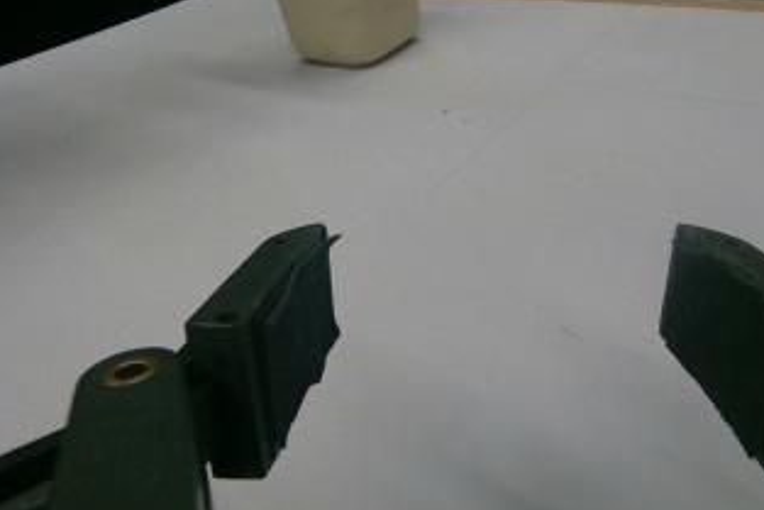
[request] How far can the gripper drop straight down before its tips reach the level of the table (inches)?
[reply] The drop is 2.3 inches.
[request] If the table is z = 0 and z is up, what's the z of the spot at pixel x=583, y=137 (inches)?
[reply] Its height is 0.0 inches.
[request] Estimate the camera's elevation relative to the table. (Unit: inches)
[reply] The camera is at 5.3 inches.
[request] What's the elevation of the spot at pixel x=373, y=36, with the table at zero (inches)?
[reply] Its height is 0.8 inches.
